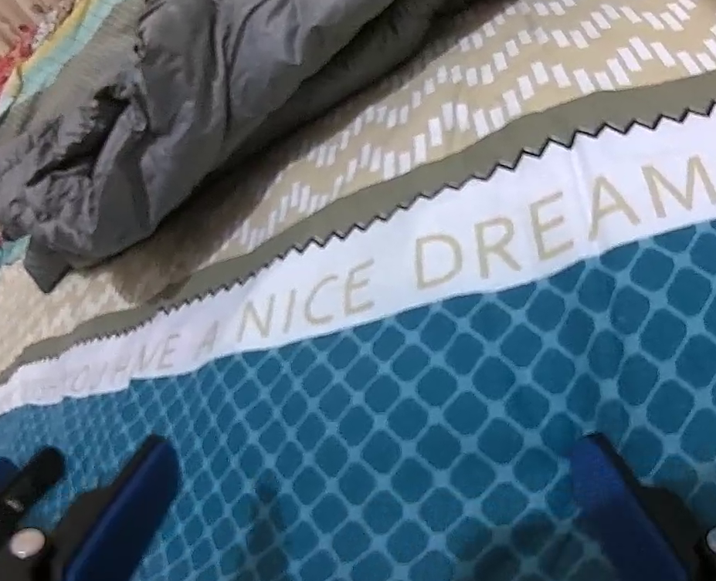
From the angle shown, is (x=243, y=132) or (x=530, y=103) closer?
(x=530, y=103)

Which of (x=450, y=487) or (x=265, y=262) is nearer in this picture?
(x=450, y=487)

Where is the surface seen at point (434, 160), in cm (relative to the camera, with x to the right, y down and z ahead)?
(2.8, -4.9, 17.2)

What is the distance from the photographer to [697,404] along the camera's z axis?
8.0cm

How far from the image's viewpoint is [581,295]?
0.365 ft

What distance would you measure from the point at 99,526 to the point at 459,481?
82 mm

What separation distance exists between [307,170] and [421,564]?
18.2cm

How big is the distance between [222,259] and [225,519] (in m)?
0.14

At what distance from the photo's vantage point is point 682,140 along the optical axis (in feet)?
0.36

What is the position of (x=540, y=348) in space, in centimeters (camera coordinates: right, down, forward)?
(4.6, 1.4, 11.4)

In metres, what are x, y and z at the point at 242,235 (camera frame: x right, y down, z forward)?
(-0.059, -0.028, 0.239)

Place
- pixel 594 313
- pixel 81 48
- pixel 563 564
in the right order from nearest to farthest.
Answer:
pixel 563 564 < pixel 594 313 < pixel 81 48

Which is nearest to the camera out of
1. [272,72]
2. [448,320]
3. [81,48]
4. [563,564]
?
[563,564]

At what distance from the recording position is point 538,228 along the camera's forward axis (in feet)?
0.42

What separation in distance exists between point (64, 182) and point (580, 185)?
0.887ft

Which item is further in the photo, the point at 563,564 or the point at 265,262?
the point at 265,262

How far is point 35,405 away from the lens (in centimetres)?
29.3

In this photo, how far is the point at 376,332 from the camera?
14.8 cm

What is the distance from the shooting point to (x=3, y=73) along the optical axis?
0.74 m

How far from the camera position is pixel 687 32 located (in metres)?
0.13

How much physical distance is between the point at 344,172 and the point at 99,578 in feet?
0.59

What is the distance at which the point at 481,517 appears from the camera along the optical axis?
0.10 m

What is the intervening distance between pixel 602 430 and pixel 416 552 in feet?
0.17
